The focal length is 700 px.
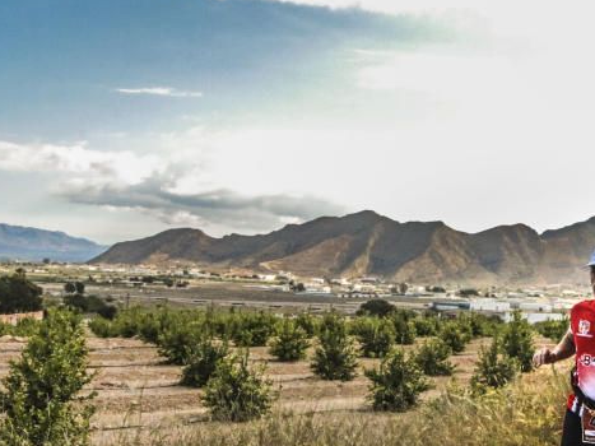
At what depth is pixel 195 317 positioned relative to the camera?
3298 centimetres

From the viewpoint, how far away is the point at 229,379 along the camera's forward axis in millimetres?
13701

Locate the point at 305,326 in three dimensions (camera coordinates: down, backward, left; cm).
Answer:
(461, -3084, -39)

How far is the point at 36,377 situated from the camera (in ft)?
31.3

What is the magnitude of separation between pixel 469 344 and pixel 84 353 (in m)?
26.8

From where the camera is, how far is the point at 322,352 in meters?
21.5

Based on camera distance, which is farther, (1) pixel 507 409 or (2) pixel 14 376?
(2) pixel 14 376

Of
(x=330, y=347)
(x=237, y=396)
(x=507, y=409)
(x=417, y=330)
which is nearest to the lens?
(x=507, y=409)

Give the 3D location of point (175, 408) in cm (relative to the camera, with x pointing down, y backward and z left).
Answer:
(400, -1522, 257)

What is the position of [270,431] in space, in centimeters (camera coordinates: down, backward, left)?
(156, -520, 19)

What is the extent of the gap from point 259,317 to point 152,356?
20.3 feet

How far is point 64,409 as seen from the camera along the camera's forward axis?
877cm

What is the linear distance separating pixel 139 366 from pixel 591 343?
2119 centimetres

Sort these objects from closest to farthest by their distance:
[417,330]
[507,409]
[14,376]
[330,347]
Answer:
[507,409], [14,376], [330,347], [417,330]

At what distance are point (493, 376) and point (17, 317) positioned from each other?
3770 cm

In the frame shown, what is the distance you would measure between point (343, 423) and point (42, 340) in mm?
5275

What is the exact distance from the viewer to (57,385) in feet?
30.8

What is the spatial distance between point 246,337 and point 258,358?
196 cm

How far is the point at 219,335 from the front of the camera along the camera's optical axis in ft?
90.5

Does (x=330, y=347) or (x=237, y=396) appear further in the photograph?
(x=330, y=347)

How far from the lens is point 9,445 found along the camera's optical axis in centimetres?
794

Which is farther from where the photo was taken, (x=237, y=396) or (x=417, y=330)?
(x=417, y=330)

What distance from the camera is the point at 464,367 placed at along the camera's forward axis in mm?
25088
